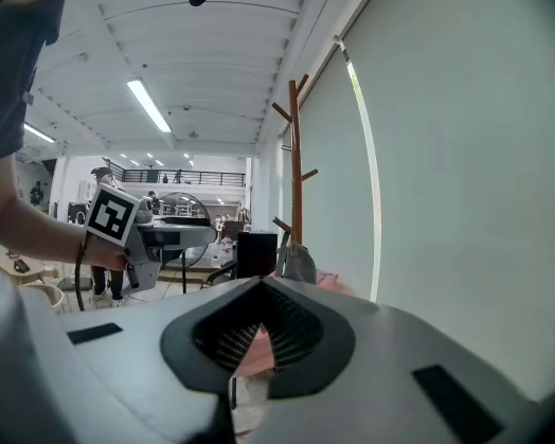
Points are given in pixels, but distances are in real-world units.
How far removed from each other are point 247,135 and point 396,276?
3.491 metres

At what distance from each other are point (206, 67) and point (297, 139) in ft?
6.527

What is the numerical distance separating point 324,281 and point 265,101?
8.292 feet

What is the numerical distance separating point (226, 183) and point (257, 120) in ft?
6.319

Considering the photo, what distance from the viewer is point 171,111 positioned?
204.8cm

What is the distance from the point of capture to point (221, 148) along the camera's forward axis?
340.4cm

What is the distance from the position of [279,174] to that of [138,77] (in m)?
2.393

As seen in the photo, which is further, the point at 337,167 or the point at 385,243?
the point at 337,167

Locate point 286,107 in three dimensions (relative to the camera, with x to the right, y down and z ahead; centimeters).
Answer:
(14.9, -154.9, 185.8)

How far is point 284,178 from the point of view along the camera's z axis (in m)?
2.508

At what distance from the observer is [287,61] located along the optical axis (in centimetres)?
123.0

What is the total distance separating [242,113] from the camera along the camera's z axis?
237.4cm

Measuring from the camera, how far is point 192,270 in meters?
2.897

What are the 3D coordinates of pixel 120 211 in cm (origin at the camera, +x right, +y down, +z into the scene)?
(-19.0, -0.7, 14.2)

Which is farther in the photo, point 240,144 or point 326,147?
point 240,144

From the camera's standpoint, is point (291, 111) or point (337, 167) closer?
point (291, 111)

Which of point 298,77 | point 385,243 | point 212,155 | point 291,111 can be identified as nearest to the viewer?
point 291,111

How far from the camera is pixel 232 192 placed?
404.9 centimetres

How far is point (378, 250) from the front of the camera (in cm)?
79.8

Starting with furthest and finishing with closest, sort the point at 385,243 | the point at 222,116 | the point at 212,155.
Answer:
the point at 212,155
the point at 222,116
the point at 385,243

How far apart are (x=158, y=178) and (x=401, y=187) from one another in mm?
4943

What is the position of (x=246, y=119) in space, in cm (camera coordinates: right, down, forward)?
(-55.6, -188.9, 254.6)

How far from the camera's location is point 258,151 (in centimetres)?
356.3
